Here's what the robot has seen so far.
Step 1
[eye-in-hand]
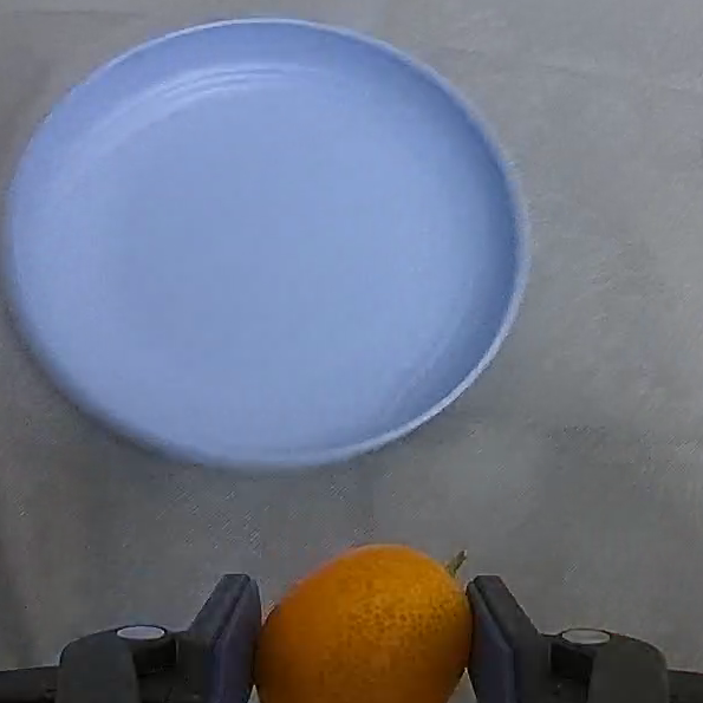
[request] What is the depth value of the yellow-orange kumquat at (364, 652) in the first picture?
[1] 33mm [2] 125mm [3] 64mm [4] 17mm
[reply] [2] 125mm
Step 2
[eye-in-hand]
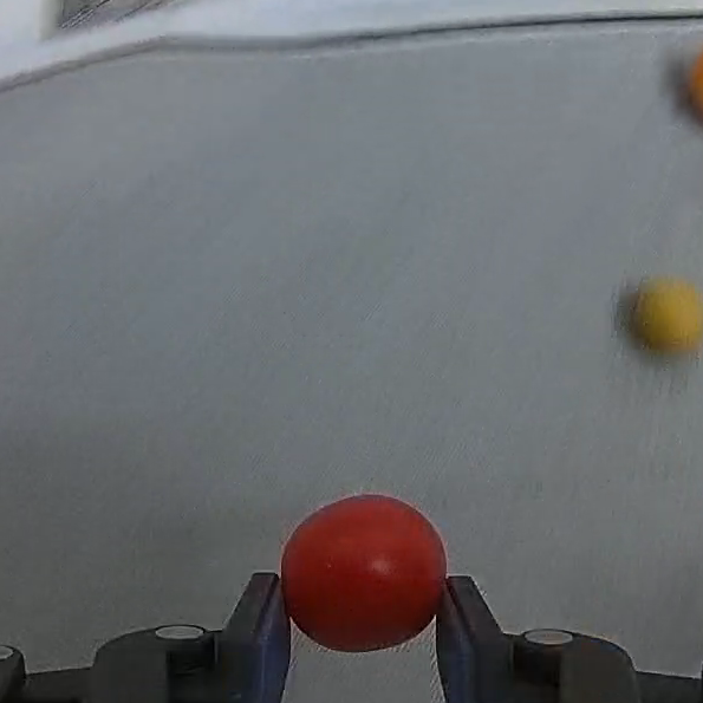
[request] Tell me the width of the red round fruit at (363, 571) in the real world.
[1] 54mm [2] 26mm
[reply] [2] 26mm
